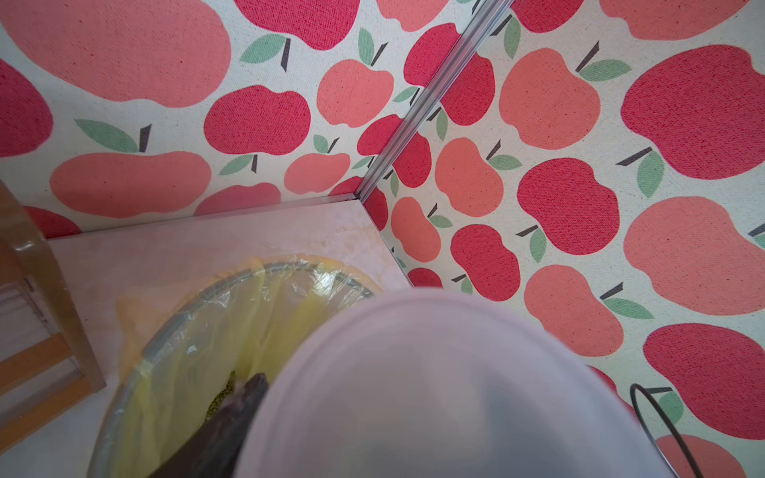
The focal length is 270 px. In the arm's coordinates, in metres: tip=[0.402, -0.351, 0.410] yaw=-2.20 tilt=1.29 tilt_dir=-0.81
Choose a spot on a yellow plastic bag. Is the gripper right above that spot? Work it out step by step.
Yellow plastic bag: pixel (237, 327)
Where the gripper would land: (210, 475)
Error right in the picture: about -0.042 m, after correcting for the viewing angle (in raw pixels, the point is right of the landing spot)
Error up in the picture: about 0.073 m
Picture right, in the arm's axes = (cos(yaw), sin(yaw)) = (cos(-2.20), sin(-2.20)) = (-0.589, -0.808)
Picture up, in the arm's axes = (-sin(yaw), cos(yaw)) = (0.808, -0.589)
Move = error right * picture right + error up * picture up = -0.042 * (-0.589, -0.808) + 0.073 * (0.808, -0.589) = (0.084, -0.009) m
Goal = tip + move = (0.402, -0.351) + (0.084, -0.009) = (0.486, -0.360) m
Distance to move = sqrt(0.084^2 + (-0.009)^2) = 0.084 m
Lined up (within 0.02 m)? 0.084 >= 0.02, so no
